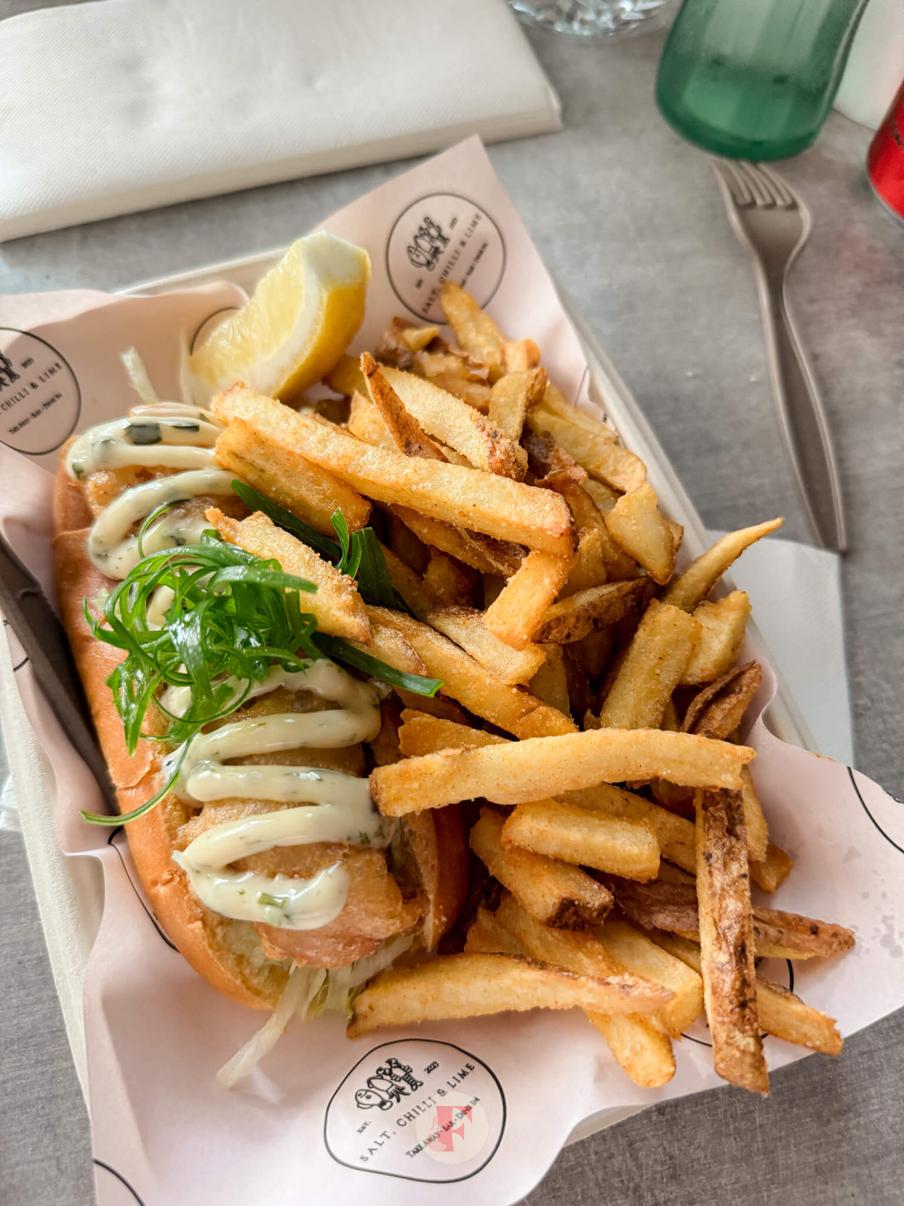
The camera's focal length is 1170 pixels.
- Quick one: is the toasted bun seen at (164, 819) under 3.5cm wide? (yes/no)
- no
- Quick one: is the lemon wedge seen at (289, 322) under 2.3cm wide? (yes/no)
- no
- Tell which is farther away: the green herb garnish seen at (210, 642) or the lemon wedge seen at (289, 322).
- I think the lemon wedge.
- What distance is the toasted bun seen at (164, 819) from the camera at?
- I'd estimate 32.2cm.
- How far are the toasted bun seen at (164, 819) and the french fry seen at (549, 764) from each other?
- Roughly 11.0cm in a straight line.
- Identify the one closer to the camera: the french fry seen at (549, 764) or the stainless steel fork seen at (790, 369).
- Pretty sure it's the french fry.
